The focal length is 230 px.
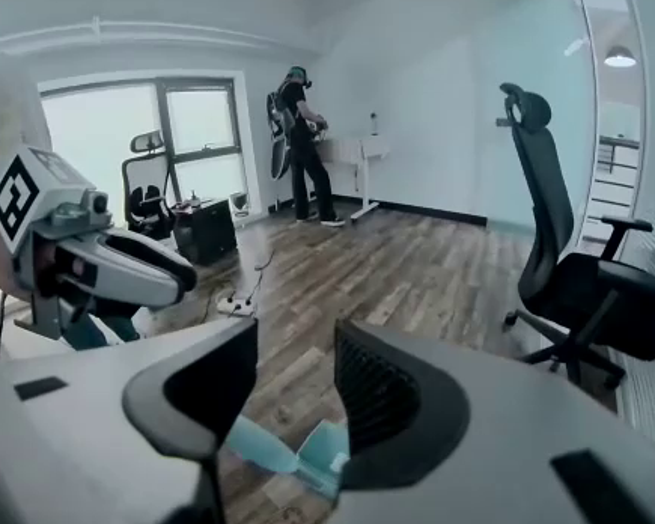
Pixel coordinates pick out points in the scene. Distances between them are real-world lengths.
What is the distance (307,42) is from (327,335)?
3.42m

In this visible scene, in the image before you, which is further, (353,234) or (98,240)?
(353,234)

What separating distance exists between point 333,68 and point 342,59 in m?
0.17

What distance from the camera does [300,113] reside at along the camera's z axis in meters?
1.97

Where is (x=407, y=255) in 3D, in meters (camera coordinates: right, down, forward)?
(0.657, -0.043, 1.862)

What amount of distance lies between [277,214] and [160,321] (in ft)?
6.66

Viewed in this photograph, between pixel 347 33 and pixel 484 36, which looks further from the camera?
pixel 347 33

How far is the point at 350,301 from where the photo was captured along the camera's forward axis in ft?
4.72

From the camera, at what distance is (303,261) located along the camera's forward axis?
1.88 meters

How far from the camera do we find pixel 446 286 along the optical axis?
1487 millimetres

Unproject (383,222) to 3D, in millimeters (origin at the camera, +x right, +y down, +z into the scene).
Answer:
(626, -430, 2496)

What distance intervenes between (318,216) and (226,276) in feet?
4.77

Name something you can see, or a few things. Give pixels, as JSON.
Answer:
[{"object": "dustpan", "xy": [325, 450]}]

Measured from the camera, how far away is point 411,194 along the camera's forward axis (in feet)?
8.35

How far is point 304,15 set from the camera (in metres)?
2.01

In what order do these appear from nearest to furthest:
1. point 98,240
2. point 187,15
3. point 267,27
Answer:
point 98,240, point 187,15, point 267,27

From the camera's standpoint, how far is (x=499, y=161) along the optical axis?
178.3 cm

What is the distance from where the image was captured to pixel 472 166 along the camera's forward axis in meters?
1.97
